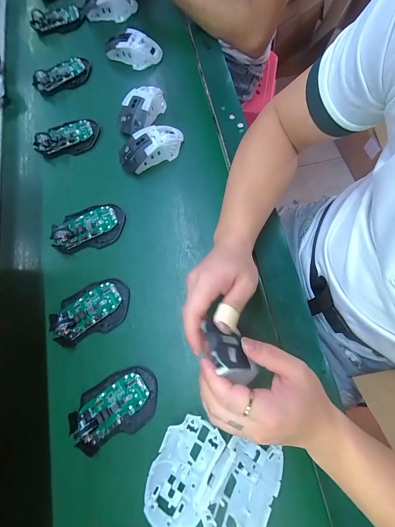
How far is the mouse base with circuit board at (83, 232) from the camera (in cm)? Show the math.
Edges: (50, 236), (125, 221)
True size ~ 12.3 cm
Size in the image = sqrt((125 - 50)**2 + (236 - 221)**2) = 76 px
Focal length ~ 260 px
Distance = focal length * true size / size in the image = 260 * 12.3 / 76 = 42.1 cm
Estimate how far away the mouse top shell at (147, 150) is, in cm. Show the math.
Edges: (119, 160), (183, 134)
True size ~ 11.7 cm
Size in the image = sqrt((183 - 119)**2 + (160 - 134)**2) = 69 px
Distance = focal length * true size / size in the image = 260 * 11.7 / 69 = 44.1 cm
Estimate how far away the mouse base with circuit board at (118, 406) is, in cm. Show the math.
Edges: (69, 432), (157, 384)
True size ~ 12.9 cm
Size in the image = sqrt((157 - 69)**2 + (432 - 384)**2) = 100 px
Distance = focal length * true size / size in the image = 260 * 12.9 / 100 = 33.5 cm
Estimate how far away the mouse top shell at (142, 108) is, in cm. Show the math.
Edges: (132, 89), (132, 135)
True size ~ 8.2 cm
Size in the image = 135 - 89 = 46 px
Distance = focal length * true size / size in the image = 260 * 8.2 / 46 = 46.3 cm
